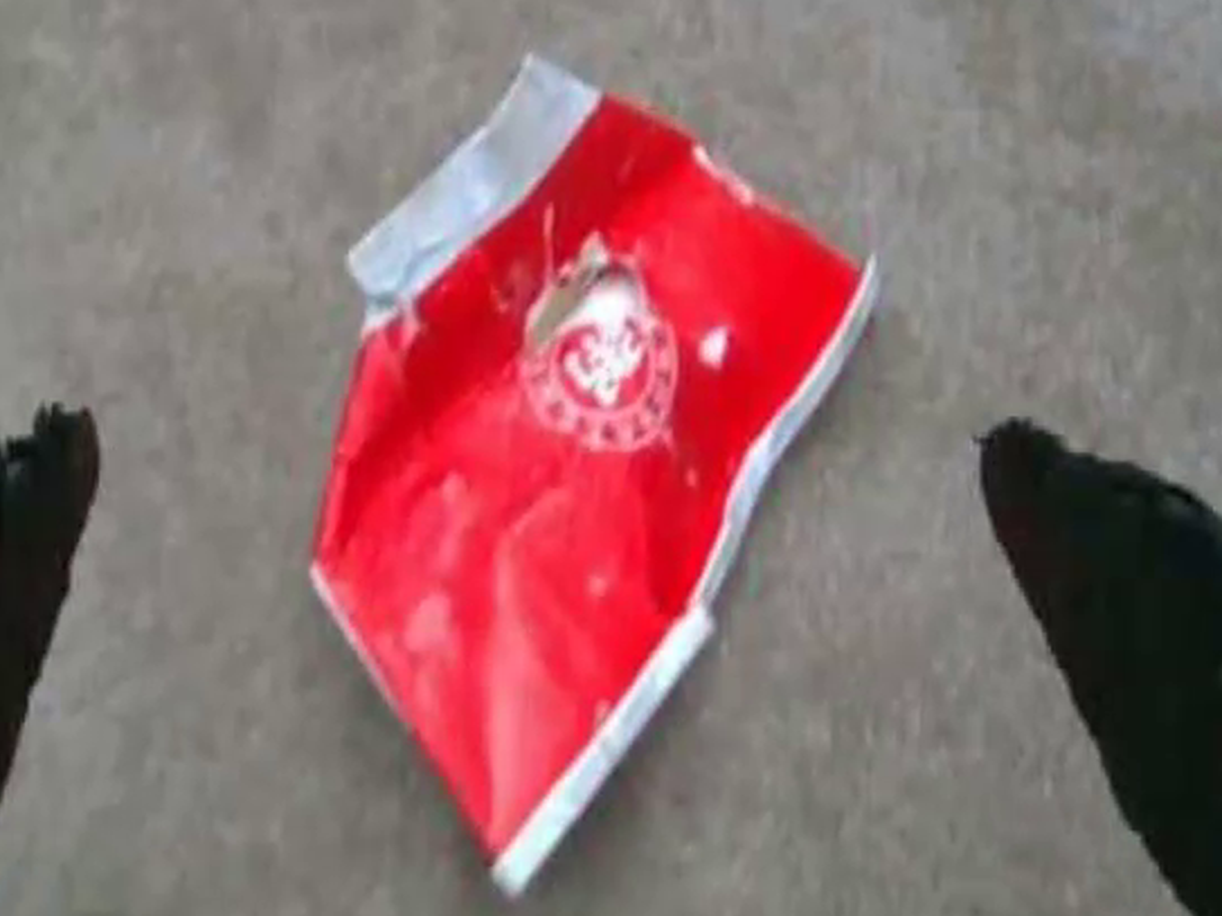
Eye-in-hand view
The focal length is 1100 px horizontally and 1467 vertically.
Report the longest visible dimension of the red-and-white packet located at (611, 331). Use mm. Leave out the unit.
145
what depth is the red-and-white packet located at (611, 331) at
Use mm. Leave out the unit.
265
